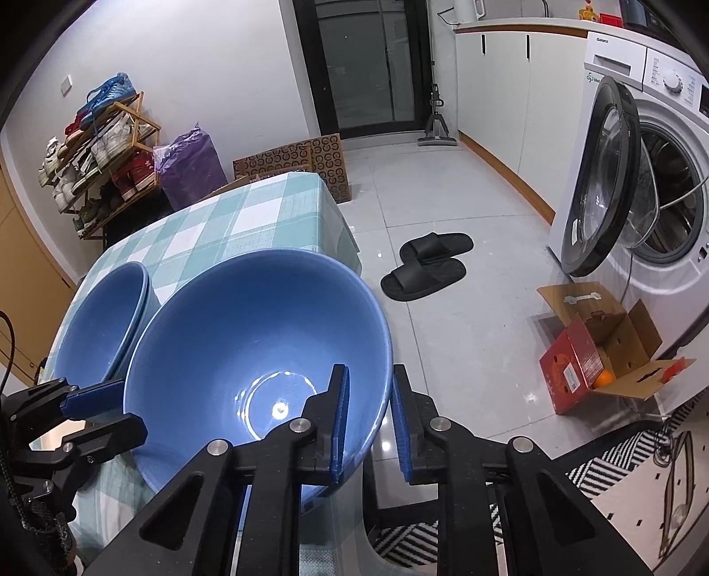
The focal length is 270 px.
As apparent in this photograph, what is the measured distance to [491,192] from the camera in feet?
3.753

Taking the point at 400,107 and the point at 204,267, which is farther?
the point at 400,107

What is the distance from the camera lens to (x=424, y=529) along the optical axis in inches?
16.72

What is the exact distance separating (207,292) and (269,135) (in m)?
1.115

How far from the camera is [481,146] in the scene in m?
1.326

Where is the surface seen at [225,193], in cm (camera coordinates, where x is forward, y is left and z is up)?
(46.8, 29.1, 23.1)

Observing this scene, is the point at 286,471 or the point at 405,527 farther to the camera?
the point at 405,527

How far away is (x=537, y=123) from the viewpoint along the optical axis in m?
0.758

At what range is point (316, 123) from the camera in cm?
123.0

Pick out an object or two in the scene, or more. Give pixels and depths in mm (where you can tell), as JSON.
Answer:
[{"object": "red cardboard box", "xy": [594, 354], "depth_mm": 382}, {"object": "shoe rack", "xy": [97, 155]}]

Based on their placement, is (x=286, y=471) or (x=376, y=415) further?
(x=376, y=415)

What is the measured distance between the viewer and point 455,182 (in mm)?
1226

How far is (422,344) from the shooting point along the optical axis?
714mm

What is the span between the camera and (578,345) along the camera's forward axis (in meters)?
0.441

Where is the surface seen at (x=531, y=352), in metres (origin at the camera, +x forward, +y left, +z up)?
(0.646, -0.453, -0.128)

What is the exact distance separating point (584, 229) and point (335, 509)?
734 mm

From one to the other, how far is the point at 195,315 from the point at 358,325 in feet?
0.410

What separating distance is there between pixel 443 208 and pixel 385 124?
0.955 meters
